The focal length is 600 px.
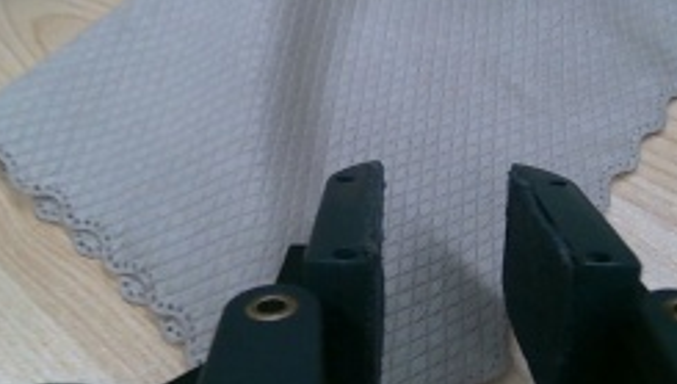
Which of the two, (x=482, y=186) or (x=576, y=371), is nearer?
(x=576, y=371)

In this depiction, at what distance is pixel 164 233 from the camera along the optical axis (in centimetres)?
12.7

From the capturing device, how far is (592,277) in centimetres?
6.7

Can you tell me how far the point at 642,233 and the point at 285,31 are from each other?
97mm

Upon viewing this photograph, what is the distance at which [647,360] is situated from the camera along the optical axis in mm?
61

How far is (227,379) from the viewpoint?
60 mm

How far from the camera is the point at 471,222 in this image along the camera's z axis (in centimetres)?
12.2

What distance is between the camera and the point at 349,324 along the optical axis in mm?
74

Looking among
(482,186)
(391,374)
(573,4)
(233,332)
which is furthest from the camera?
(573,4)

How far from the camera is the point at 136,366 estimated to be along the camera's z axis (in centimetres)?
11.4

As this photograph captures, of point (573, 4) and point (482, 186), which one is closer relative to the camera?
point (482, 186)

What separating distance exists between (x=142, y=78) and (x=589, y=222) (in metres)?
0.113

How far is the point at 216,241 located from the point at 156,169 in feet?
0.078

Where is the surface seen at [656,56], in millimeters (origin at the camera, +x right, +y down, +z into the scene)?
(78, -33, 141)

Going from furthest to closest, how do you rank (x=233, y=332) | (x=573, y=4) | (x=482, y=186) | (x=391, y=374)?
1. (x=573, y=4)
2. (x=482, y=186)
3. (x=391, y=374)
4. (x=233, y=332)

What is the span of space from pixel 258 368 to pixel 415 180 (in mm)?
74

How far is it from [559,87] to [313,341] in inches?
3.94

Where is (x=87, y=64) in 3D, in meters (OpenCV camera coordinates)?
(-0.061, -0.031, 0.153)

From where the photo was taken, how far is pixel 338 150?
0.442 feet

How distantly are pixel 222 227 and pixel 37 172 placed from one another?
0.045 m

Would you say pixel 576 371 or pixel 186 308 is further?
pixel 186 308

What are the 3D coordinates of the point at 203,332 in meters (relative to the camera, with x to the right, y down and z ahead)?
(-0.025, 0.026, 0.115)

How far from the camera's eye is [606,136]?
130 mm
